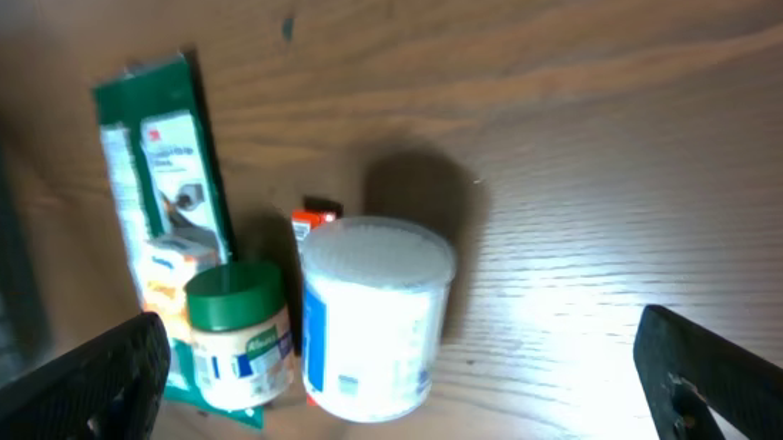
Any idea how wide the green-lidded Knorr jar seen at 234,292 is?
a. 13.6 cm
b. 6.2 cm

b

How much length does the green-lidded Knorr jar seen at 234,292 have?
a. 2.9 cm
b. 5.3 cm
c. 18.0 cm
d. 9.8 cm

d

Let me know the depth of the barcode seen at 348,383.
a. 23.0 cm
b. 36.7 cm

a

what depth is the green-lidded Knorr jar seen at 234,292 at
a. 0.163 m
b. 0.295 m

b

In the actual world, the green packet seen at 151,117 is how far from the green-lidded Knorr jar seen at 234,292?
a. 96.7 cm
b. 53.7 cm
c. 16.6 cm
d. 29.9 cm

c

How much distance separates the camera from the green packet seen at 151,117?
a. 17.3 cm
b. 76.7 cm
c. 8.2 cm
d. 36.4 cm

d

